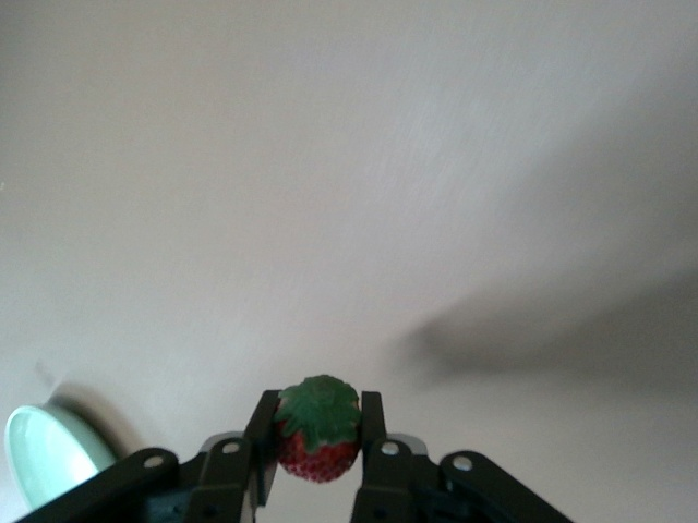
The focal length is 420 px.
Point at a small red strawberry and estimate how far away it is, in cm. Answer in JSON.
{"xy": [319, 414], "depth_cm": 12.9}
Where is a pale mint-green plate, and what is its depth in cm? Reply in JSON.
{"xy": [55, 451], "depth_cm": 43.6}
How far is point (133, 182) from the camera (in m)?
0.286
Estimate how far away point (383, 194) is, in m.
0.199
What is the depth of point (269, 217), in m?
0.236
